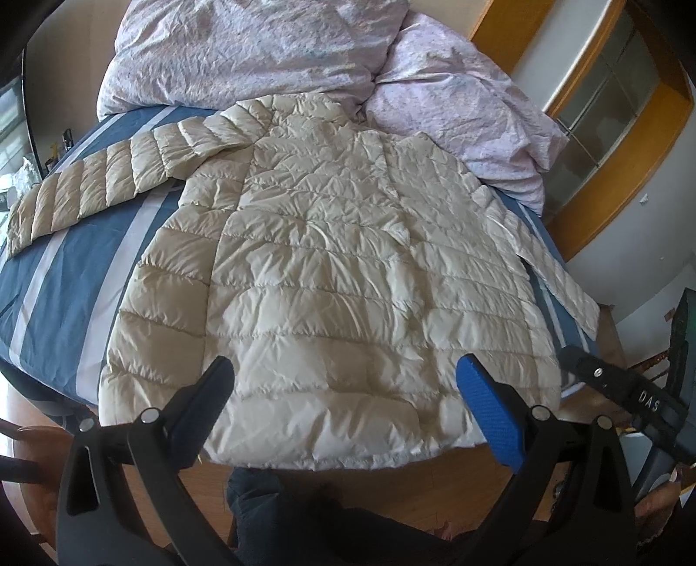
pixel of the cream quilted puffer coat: (331, 279)
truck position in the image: Not in this picture.
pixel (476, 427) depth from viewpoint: 20.9cm.
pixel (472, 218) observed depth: 42.2cm.
